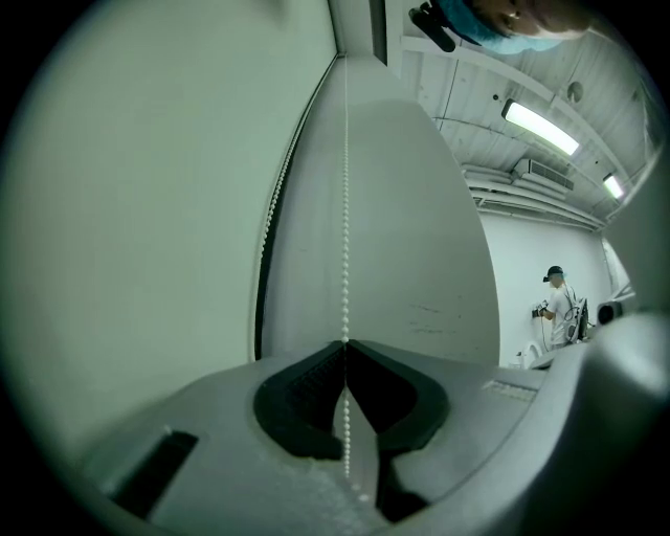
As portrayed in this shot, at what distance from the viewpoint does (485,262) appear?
0.120m

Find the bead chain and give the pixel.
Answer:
[344,208]

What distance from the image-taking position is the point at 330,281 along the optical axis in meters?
0.142

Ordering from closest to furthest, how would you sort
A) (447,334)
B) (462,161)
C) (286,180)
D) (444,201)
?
(447,334) < (444,201) < (286,180) < (462,161)

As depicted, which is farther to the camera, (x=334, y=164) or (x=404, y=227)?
(x=334, y=164)

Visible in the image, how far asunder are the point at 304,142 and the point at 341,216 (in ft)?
0.515

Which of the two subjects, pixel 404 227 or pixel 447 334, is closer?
pixel 447 334

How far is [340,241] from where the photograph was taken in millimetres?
151

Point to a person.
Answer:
(555,305)

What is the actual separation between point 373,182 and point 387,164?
36 millimetres

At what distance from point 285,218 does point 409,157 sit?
172mm

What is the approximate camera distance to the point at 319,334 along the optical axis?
13.0cm

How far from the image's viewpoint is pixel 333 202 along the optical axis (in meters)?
0.165

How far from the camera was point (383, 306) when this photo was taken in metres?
0.129

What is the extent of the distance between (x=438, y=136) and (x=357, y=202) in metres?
0.181

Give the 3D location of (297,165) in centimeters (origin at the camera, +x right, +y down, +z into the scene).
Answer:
(-5.4, -13.7, 18.9)

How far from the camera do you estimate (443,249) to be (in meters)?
0.131

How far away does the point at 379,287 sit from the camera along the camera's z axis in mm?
133

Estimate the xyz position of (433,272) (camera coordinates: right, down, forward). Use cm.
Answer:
(8.5, 0.5, 12.8)
